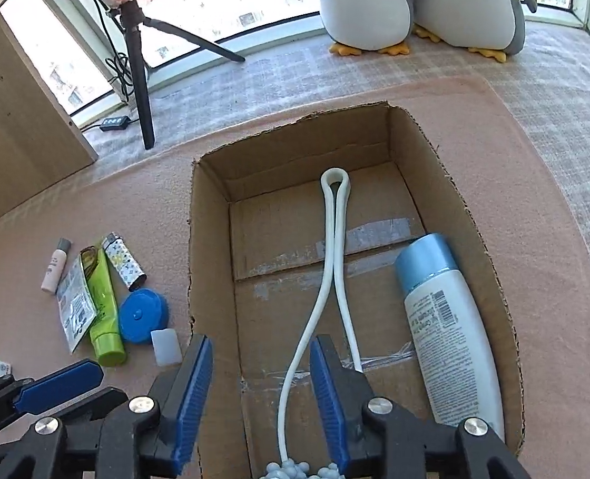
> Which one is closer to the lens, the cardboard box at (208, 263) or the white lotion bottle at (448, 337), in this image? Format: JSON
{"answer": "white lotion bottle"}
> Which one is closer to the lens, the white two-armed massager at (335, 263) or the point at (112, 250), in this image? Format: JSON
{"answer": "white two-armed massager at (335, 263)"}
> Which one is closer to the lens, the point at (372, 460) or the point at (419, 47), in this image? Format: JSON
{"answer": "point at (372, 460)"}
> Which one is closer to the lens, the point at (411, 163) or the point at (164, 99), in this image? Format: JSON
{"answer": "point at (411, 163)"}
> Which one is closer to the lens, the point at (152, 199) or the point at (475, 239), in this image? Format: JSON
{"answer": "point at (475, 239)"}
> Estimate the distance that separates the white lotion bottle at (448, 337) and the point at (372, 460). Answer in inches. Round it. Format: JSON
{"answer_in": 5}
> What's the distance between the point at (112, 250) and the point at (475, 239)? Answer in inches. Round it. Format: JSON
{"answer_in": 12}
